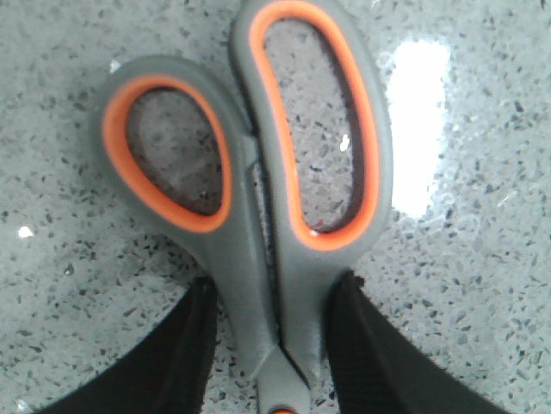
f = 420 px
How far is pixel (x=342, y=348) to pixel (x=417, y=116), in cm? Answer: Roughly 6.4cm.
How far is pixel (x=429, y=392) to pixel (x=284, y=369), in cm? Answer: Roughly 5.8cm.
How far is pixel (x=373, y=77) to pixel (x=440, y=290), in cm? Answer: Roughly 6.4cm.
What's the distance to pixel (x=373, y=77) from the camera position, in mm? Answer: Roughly 112mm.
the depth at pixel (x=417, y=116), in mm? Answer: Roughly 117mm.
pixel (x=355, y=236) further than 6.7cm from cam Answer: Yes.
